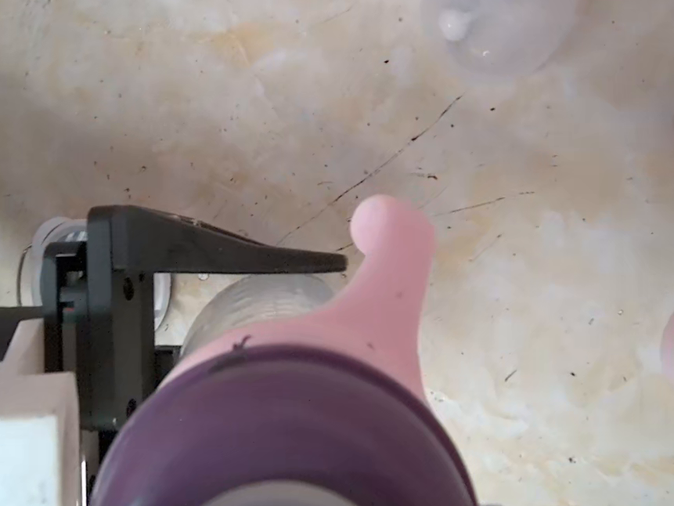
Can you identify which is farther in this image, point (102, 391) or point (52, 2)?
point (52, 2)

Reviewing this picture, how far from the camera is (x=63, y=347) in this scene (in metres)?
0.17

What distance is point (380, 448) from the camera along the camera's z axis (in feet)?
0.27

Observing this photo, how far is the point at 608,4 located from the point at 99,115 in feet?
1.11

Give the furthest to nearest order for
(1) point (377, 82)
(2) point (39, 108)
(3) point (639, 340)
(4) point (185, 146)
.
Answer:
(2) point (39, 108) → (4) point (185, 146) → (1) point (377, 82) → (3) point (639, 340)

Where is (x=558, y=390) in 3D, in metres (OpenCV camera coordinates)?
(0.123, 0.073, 0.314)

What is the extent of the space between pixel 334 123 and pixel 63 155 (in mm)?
213

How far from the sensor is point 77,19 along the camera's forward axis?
0.39 metres

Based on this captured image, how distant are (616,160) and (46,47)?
0.41 meters

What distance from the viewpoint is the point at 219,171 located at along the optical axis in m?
0.36

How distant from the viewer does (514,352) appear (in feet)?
1.05

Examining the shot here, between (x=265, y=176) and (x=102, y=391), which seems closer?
(x=102, y=391)

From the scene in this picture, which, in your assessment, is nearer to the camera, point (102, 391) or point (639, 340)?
point (102, 391)

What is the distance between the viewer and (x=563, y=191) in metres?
0.32

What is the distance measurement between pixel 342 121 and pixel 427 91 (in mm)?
55

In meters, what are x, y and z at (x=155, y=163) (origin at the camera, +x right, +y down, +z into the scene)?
(-0.133, -0.061, 0.370)

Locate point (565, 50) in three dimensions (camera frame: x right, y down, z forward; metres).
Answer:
(0.130, -0.110, 0.325)

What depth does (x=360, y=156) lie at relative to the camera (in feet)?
1.12

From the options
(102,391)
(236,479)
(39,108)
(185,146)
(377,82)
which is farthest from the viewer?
(39,108)

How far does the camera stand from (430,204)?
333 mm

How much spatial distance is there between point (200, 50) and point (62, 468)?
31.9cm

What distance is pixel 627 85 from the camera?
31.8 centimetres
